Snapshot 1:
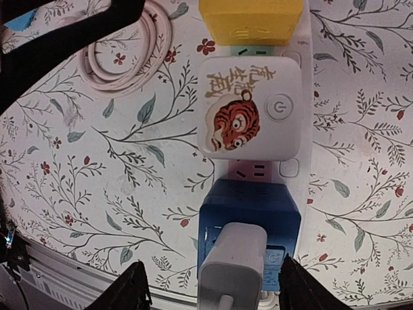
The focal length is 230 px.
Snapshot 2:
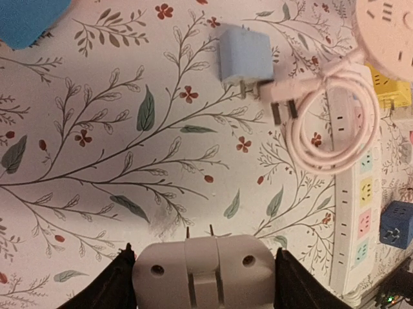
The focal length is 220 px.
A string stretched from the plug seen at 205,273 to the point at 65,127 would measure 13 centimeters.
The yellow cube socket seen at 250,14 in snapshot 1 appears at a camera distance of 11 centimeters.
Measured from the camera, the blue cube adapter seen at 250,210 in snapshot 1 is 12 centimeters away.
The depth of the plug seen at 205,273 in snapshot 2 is 8 centimeters.
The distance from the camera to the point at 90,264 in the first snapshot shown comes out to 27 centimeters.
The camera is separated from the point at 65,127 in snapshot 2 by 14 centimeters.
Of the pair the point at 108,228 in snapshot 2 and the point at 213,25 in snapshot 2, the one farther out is the point at 213,25 in snapshot 2.
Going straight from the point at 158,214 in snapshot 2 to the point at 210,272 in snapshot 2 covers 9 centimeters.
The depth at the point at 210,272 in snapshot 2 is 8 centimeters.
